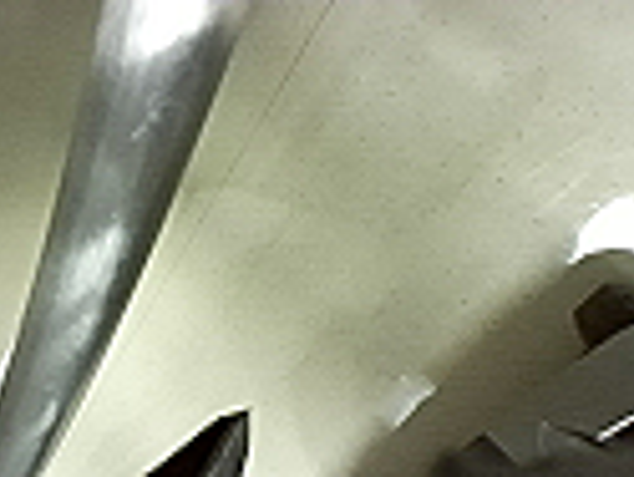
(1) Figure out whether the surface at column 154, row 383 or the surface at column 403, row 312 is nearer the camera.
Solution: The surface at column 403, row 312
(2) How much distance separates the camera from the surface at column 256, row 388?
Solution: 88.0 cm
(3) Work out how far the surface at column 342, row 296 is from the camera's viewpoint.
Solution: 76.2 cm
